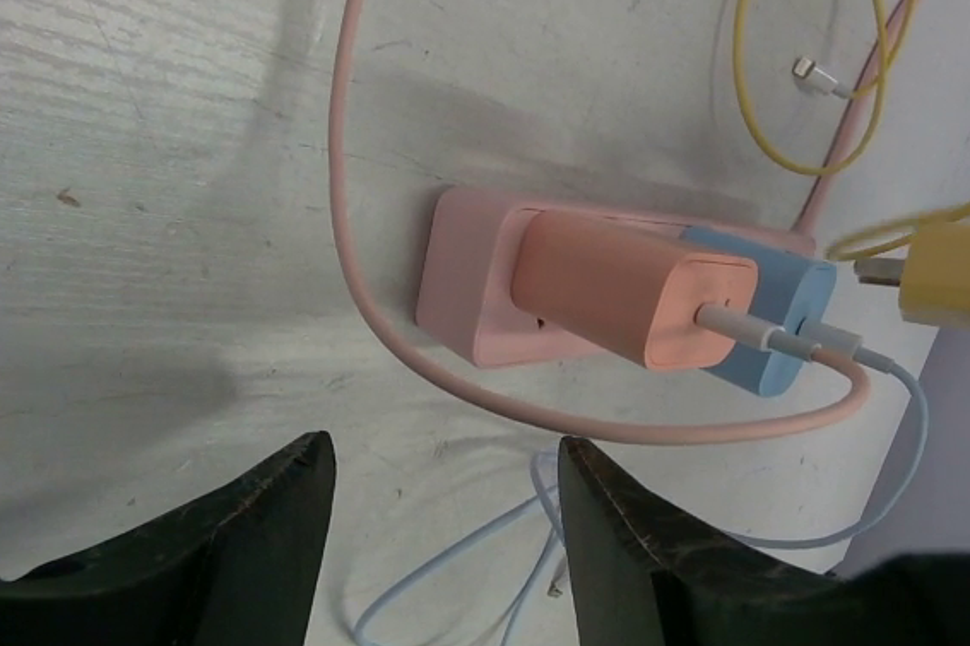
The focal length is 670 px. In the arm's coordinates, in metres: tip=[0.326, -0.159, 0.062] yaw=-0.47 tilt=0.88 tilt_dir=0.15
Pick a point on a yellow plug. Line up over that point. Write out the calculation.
Yellow plug: at (962, 276)
Spot straight below the gripper: (332, 389)
Offset right in the image ≈ 0.147 m
Offset up in the image ≈ 0.024 m
Image right, in the arm's axes = (cos(yaw), sin(yaw)) = (cos(-0.47), sin(-0.47)) = (0.892, -0.453)
Image up, in the arm's axes = (-sin(yaw), cos(yaw)) = (0.453, 0.892)
Move = offset right × image right + offset up × image up = 0.147 × (0.892, -0.453) + 0.024 × (0.453, 0.892) = (0.142, -0.045) m
New position = tip + move = (0.326, -0.159) + (0.142, -0.045) = (0.468, -0.204) m
Length of the move = √(0.142² + (-0.045)²) = 0.149 m
Lined up before the move (within 0.02 m)? 0.149 ≥ 0.02, so no
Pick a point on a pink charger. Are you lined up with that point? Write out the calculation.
Pink charger: at (532, 279)
Spot straight below the gripper: (332, 389)
Offset right in the image ≈ 0.035 m
Offset up in the image ≈ 0.031 m
Image right, in the arm's axes = (cos(yaw), sin(yaw)) = (cos(-0.47), sin(-0.47)) = (0.892, -0.453)
Image up, in the arm's axes = (-sin(yaw), cos(yaw)) = (0.453, 0.892)
Move = offset right × image right + offset up × image up = 0.035 × (0.892, -0.453) + 0.031 × (0.453, 0.892) = (0.045, 0.012) m
New position = tip + move = (0.326, -0.159) + (0.045, 0.012) = (0.371, -0.147) m
Length of the move = √(0.045² + 0.012²) = 0.047 m
Lined up (within 0.02 m)? 0.047 ≥ 0.02, so no
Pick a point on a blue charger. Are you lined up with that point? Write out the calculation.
Blue charger: at (794, 291)
Spot straight below the gripper: (332, 389)
Offset right in the image ≈ 0.105 m
Offset up in the image ≈ 0.022 m
Image right, in the arm's axes = (cos(yaw), sin(yaw)) = (cos(-0.47), sin(-0.47)) = (0.892, -0.453)
Image up, in the arm's axes = (-sin(yaw), cos(yaw)) = (0.453, 0.892)
Move = offset right × image right + offset up × image up = 0.105 × (0.892, -0.453) + 0.022 × (0.453, 0.892) = (0.104, -0.028) m
New position = tip + move = (0.326, -0.159) + (0.104, -0.028) = (0.430, -0.187) m
Length of the move = √(0.104² + (-0.028)²) = 0.108 m
Lined up (within 0.02 m)? 0.108 ≥ 0.02, so no
